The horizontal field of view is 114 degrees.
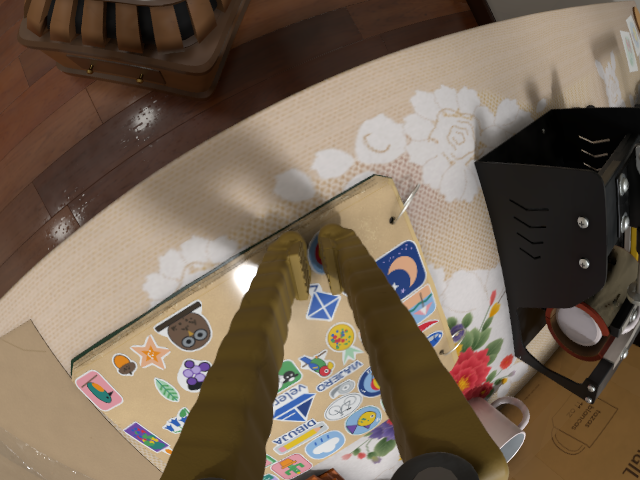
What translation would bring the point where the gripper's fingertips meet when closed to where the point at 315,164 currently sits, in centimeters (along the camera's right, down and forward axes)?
(0.0, -6.9, 0.6)

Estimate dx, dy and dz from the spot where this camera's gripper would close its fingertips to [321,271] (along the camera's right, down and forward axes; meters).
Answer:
(0.005, 0.011, 0.005)

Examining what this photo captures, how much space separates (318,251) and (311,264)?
0.44 inches

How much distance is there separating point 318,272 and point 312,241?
0.080 feet

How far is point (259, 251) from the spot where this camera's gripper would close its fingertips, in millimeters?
41

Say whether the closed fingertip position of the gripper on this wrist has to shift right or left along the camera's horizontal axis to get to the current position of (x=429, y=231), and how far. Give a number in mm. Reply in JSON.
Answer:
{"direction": "right", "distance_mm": 106}

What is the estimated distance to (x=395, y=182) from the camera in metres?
0.27

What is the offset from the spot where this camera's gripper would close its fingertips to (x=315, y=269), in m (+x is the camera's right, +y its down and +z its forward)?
(0.001, 0.010, 0.001)

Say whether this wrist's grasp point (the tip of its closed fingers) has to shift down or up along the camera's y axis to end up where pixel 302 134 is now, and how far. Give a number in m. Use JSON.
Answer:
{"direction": "up", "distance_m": 0.091}

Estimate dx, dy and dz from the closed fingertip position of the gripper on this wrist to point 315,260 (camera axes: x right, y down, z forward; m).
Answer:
(0.001, 0.003, 0.000)

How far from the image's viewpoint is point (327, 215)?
244mm

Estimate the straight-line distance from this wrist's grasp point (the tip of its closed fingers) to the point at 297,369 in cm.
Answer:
10.8

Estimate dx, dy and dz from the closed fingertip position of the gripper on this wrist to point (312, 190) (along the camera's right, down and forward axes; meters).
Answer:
(-0.002, -0.050, 0.010)

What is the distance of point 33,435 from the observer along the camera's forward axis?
195 millimetres

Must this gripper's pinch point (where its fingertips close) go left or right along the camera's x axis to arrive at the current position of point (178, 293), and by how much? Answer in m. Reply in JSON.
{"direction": "left", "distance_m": 0.103}

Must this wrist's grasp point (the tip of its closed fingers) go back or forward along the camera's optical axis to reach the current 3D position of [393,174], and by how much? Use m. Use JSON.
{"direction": "forward", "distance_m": 0.030}

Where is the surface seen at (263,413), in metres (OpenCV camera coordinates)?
(-0.019, 0.058, 0.095)

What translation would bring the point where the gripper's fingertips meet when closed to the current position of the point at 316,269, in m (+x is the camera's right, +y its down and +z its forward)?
(0.001, 0.010, 0.001)

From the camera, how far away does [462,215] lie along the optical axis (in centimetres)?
29.8
